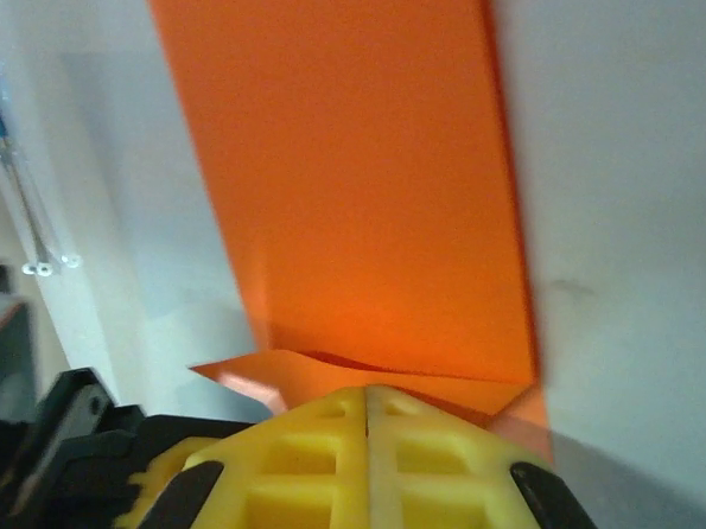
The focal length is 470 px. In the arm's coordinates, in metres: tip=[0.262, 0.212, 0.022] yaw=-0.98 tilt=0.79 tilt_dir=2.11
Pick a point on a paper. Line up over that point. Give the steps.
Paper: at (339, 173)
Spot straight below the gripper: (404, 384)
Offset right in the image ~ -0.021 m
Offset up in the image ~ 0.043 m
Image right, in the arm's axes = (cos(yaw), sin(yaw)) = (cos(-0.98), sin(-0.98)) = (0.557, -0.830)
Image up, in the arm's axes = (-sin(yaw), cos(yaw)) = (0.830, 0.557)
Move = offset right * image right + offset up * image up = -0.021 * (0.557, -0.830) + 0.043 * (0.830, 0.557) = (0.024, 0.041) m
Goal = tip + move = (0.262, 0.212) + (0.024, 0.041) = (0.286, 0.253) m
Length of the move = sqrt(0.024**2 + 0.041**2) = 0.048 m
Lined up already (within 0.02 m)? 0.048 >= 0.02, so no
